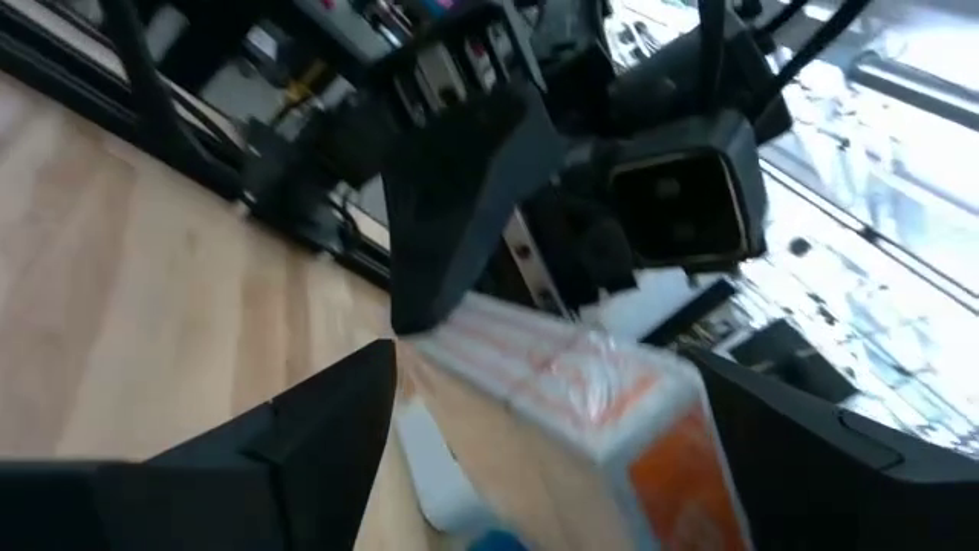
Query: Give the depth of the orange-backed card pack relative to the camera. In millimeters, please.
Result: Looks like 82 mm.
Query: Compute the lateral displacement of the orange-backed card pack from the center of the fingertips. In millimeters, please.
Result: Around 9 mm to the right.
